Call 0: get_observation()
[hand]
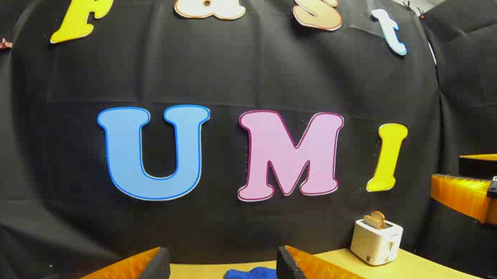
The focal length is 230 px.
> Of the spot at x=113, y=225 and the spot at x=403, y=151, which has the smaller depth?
the spot at x=113, y=225
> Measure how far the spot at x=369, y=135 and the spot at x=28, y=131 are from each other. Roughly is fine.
about 126 cm
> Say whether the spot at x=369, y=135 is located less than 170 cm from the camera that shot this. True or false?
true
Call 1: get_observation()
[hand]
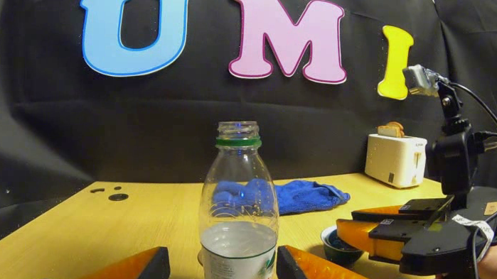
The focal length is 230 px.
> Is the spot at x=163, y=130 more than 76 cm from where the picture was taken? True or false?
false
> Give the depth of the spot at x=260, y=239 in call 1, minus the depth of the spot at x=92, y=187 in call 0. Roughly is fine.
-44 cm
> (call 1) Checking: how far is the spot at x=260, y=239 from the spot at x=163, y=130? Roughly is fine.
about 50 cm
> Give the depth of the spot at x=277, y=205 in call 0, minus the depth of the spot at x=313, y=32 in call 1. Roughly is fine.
15 cm
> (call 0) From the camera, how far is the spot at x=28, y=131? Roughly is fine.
about 52 cm
